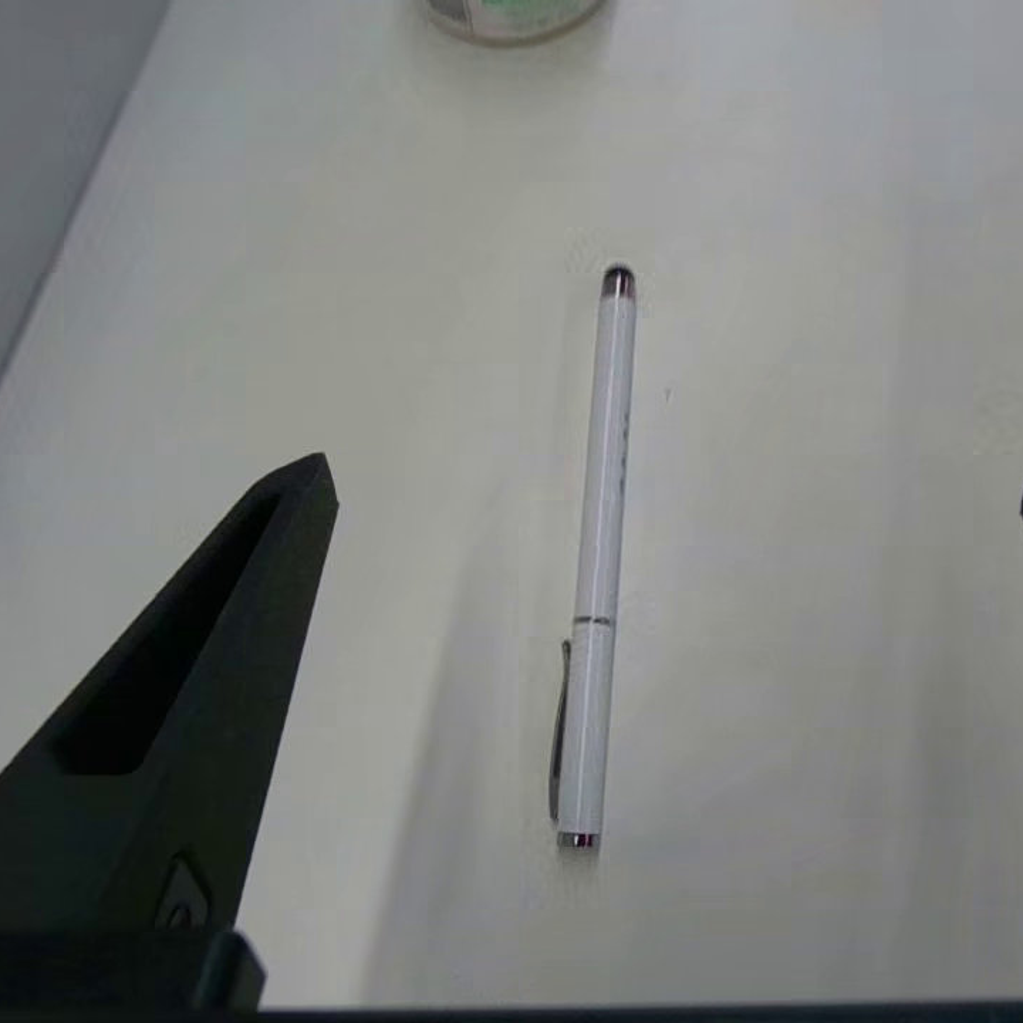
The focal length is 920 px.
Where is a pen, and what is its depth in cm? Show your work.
Pixel: (605, 456)
Edge pixels: (574, 847), (621, 265)
Size in pixels = √((621 - 574)² + (847 - 265)²) = 584 px
Physical size ≈ 14.1 cm
Depth = focal length × physical size / size in pixels = 920 × 14.1 / 584 = 22.2 cm
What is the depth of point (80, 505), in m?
0.22
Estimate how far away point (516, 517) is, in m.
0.22
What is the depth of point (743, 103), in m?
0.26
